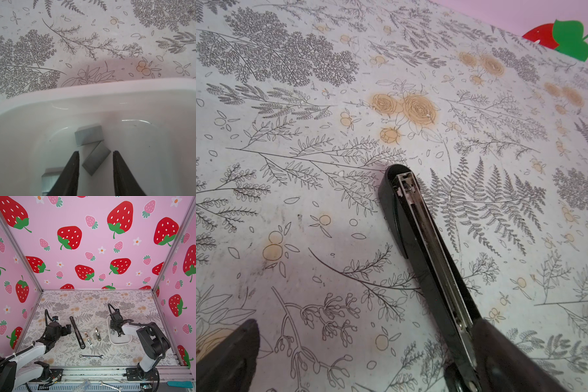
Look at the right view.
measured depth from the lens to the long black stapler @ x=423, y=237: 6.1 inches
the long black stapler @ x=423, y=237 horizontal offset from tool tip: 1.6 inches right
